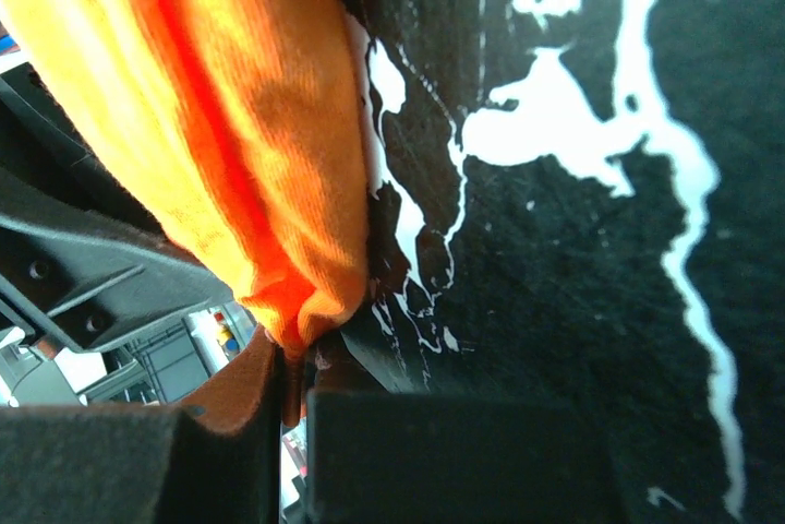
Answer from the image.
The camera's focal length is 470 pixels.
(1) How far to the side of the end effector does the orange cloth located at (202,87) lie? Roughly is fine.
Solution: 11 mm to the left
(2) depth from camera for the orange cloth
Roughly is fine.
Solution: 69 mm
